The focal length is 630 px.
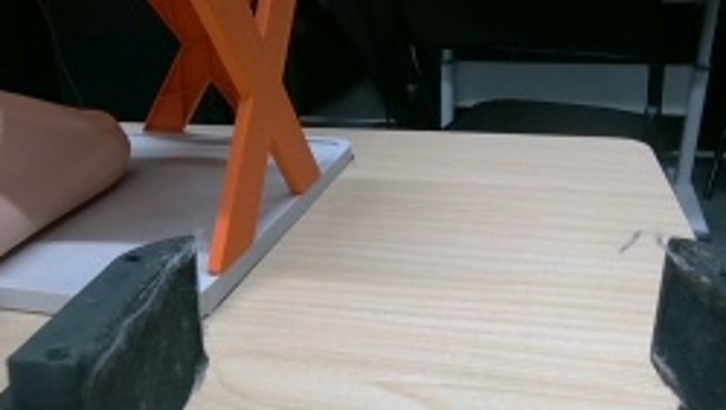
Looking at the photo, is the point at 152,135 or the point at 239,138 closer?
the point at 239,138

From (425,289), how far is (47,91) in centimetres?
170.6

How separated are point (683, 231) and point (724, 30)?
1842 millimetres

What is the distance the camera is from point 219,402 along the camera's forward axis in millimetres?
237

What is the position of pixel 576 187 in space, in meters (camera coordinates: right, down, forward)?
(0.142, -0.011, 0.420)

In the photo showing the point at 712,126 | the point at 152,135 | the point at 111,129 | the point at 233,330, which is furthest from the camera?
the point at 712,126

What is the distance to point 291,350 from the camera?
0.873 ft

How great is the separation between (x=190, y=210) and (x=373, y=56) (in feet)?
6.744

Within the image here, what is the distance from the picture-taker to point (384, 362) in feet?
0.836

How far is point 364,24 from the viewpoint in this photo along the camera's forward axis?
231.4 centimetres

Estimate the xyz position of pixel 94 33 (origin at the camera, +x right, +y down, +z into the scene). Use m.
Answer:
(-0.710, -0.452, 1.691)

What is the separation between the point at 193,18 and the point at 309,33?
1873mm

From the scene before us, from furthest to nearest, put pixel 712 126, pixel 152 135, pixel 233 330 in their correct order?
pixel 712 126 > pixel 152 135 > pixel 233 330

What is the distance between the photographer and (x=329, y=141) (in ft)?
1.646

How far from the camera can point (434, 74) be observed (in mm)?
2129

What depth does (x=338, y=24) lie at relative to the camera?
2329mm

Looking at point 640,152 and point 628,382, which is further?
point 640,152

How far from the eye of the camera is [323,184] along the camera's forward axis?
1.420ft

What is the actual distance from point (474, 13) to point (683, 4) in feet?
3.536

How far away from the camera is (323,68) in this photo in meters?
2.375

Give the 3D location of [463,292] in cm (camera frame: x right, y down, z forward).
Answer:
(4.8, 4.2, 30.3)

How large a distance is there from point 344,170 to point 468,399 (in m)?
0.266

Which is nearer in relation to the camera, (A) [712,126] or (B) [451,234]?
(B) [451,234]
